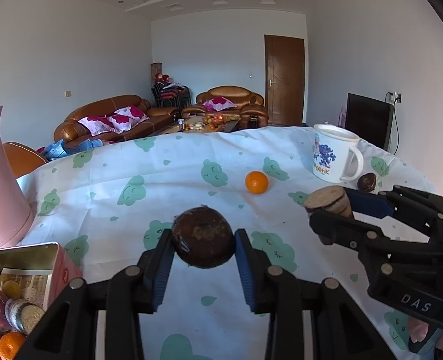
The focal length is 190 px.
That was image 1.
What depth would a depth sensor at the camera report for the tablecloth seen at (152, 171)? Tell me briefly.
Around 0.33 m.
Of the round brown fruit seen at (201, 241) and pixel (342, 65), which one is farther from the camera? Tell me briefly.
My answer is pixel (342, 65).
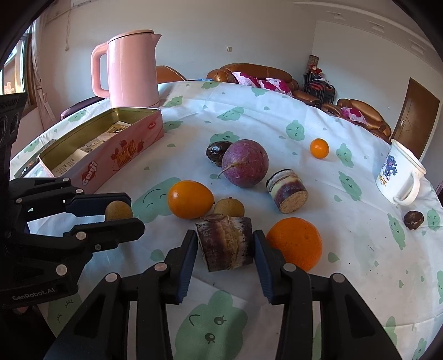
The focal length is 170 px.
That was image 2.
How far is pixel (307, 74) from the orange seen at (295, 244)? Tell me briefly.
Looks like 4.41 m.
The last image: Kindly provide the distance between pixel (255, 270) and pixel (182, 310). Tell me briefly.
Close to 0.06 m.
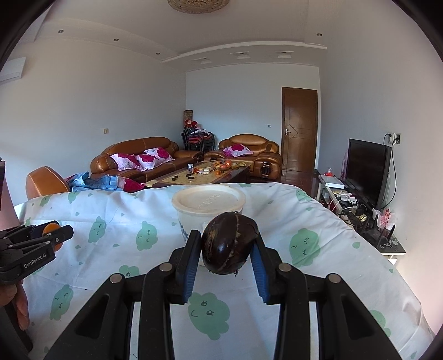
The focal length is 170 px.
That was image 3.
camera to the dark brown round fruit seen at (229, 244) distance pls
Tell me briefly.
Somewhere near 0.10 m.
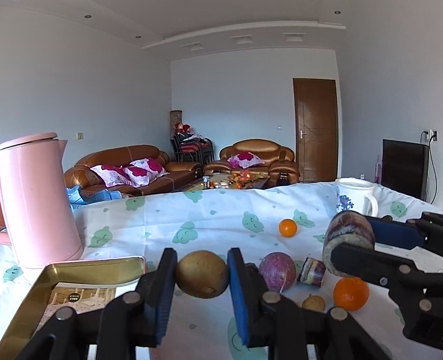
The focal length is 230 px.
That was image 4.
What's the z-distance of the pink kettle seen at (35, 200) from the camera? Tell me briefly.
I'd estimate 0.26 m.
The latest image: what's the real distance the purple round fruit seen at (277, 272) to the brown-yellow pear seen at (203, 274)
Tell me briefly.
0.17 m or so.
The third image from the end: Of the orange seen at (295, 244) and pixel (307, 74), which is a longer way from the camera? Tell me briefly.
That's pixel (307, 74).
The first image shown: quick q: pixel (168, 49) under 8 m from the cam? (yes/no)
yes
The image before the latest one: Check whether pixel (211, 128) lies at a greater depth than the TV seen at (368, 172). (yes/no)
yes
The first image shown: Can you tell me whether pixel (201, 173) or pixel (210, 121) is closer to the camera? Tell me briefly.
Going with pixel (201, 173).
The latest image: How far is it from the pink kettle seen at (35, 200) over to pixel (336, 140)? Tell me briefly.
My estimate is 4.67 m.
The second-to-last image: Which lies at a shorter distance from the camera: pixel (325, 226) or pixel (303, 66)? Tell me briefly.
The closer one is pixel (325, 226).
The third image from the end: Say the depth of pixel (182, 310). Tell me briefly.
Looks like 0.10 m.
